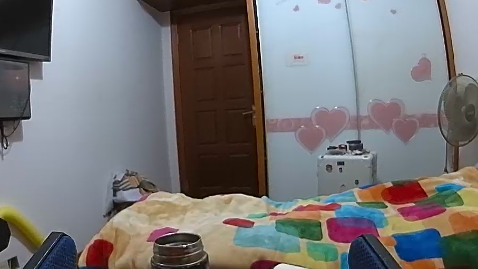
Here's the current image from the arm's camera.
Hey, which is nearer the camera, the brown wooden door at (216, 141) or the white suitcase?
The white suitcase.
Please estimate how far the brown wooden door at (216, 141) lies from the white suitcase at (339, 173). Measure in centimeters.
About 146.0 centimeters.
